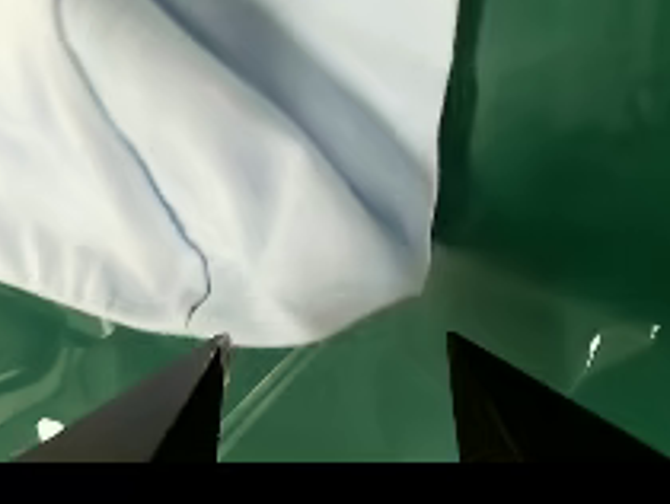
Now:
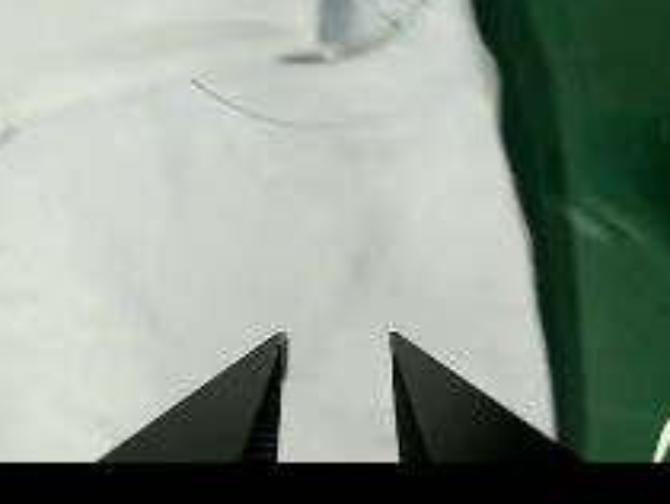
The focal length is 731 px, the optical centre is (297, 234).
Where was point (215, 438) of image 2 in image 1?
on the gripper
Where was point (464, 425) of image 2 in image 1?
on the gripper
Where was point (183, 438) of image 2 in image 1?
on the gripper
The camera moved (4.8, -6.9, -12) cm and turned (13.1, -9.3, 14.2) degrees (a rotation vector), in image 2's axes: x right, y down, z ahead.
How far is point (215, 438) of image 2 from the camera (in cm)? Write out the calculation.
Same point in image 1: it moves with the camera, so can't triangulate
Estimated depth ≈ 11.3 cm
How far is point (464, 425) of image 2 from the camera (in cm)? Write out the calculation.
Same point in image 1: it moves with the camera, so can't triangulate
Estimated depth ≈ 11.5 cm
